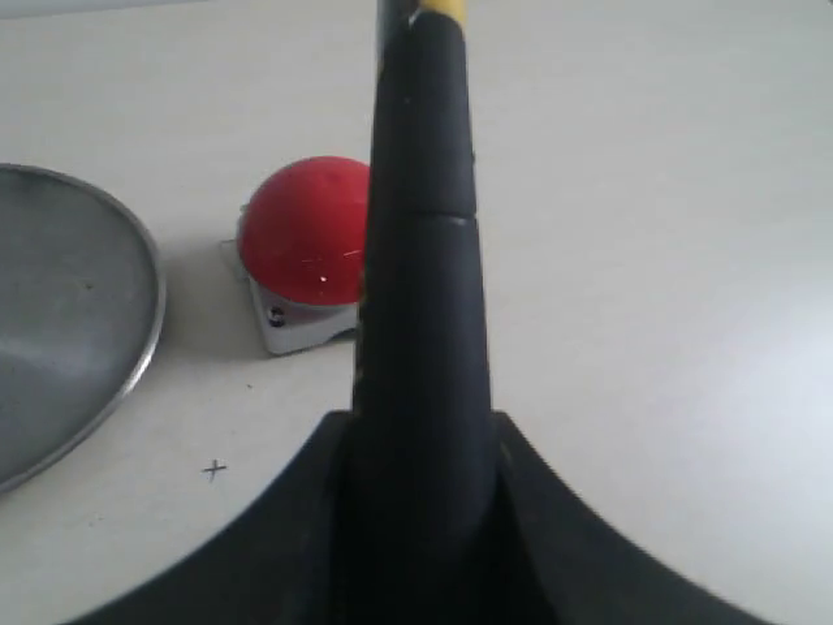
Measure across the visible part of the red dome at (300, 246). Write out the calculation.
Real size: about 7.2 cm
Edges: (297, 302), (306, 159)
Size in pixels = sqrt((306 - 297)^2 + (302 - 159)^2) = 143 px
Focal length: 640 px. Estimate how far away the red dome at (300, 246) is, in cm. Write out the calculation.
Distance from the camera = focal length * real size / size in pixels = 640 * 7.2 / 143 = 32.2 cm
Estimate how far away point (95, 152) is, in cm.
40.0
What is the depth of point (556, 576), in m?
0.067
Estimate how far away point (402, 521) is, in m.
0.083
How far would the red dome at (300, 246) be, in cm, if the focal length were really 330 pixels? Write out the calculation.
Distance from the camera = focal length * real size / size in pixels = 330 * 7.2 / 143 = 16.6 cm
